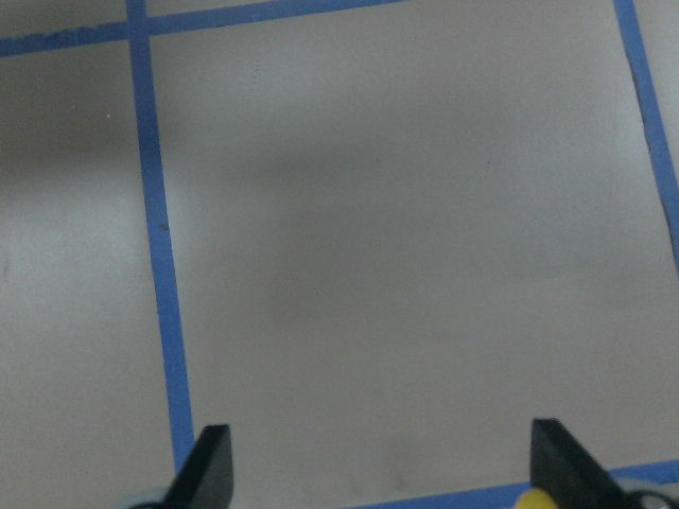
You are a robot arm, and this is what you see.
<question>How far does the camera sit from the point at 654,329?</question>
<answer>22.4 centimeters</answer>
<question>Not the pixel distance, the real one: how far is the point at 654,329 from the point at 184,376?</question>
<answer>21.5 centimeters</answer>
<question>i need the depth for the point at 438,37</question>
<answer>24.0 centimeters</answer>
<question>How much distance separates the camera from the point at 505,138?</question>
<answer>23.4 centimeters</answer>
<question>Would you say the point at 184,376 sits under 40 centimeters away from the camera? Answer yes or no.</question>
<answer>yes</answer>
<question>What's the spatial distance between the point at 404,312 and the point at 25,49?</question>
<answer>22.4 centimeters</answer>
